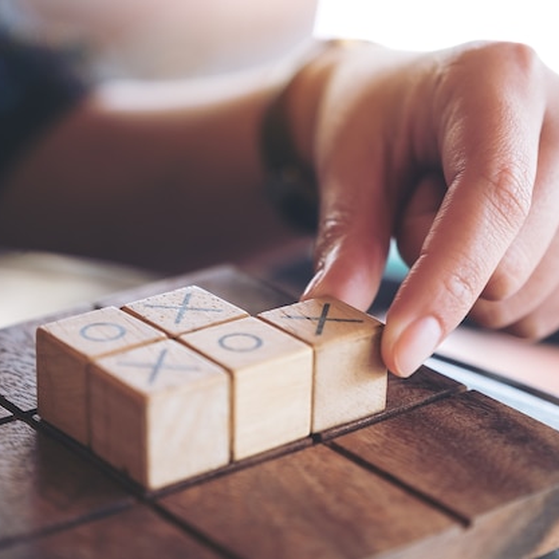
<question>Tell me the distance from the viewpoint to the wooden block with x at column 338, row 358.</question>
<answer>0.422 meters</answer>
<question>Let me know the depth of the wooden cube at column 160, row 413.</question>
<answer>0.389 meters</answer>
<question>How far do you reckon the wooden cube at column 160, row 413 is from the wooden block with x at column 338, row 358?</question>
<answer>0.058 meters</answer>
